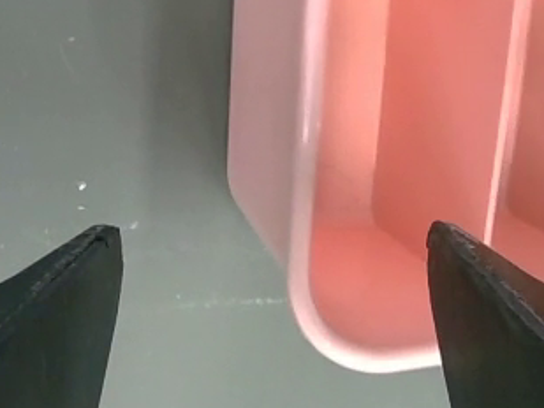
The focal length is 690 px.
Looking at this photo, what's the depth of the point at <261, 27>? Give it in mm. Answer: 177 mm.
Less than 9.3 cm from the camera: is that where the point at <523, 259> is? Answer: No.
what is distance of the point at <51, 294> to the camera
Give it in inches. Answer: 4.2 in.
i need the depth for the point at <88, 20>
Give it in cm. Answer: 20.0 cm.
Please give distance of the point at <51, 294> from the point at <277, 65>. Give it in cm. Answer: 7.9 cm.
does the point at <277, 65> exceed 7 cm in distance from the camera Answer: Yes.
